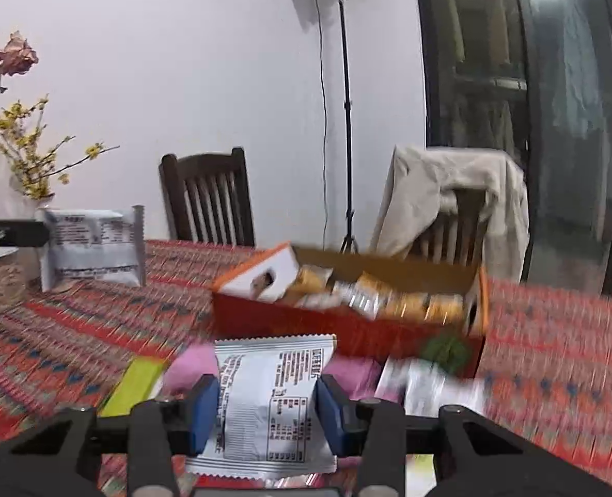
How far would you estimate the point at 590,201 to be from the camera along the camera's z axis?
1.696m

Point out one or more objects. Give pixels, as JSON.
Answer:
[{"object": "orange-and-white box", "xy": [344, 333]}]

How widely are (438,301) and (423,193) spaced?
2.731 ft

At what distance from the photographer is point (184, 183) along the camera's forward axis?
43.04 inches

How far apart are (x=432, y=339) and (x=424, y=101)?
5.816 feet

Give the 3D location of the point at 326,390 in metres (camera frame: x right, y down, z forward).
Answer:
(0.007, 0.045, 0.117)

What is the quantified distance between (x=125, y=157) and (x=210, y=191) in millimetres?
348

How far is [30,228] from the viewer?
0.269 meters

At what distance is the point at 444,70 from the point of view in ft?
6.038

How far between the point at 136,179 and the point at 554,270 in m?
2.103

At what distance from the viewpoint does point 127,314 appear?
21.46 inches

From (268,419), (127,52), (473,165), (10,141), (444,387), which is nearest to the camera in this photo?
(268,419)

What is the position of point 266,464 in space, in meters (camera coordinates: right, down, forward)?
(-0.012, 0.074, 0.116)

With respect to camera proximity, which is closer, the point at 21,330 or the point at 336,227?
the point at 21,330

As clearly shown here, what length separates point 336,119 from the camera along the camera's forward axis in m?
1.870

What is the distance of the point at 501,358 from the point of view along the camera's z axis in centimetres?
41.8

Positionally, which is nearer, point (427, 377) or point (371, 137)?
point (427, 377)

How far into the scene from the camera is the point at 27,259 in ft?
2.141
